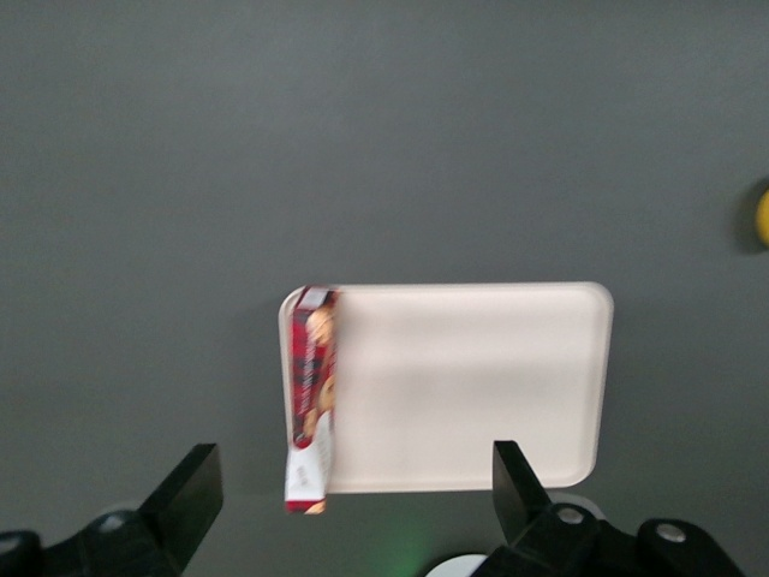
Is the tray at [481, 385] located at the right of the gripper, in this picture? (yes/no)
Yes
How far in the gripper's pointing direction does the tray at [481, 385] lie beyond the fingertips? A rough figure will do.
35 centimeters
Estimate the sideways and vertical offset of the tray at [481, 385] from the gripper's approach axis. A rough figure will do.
Right 12 centimeters; down 11 centimeters
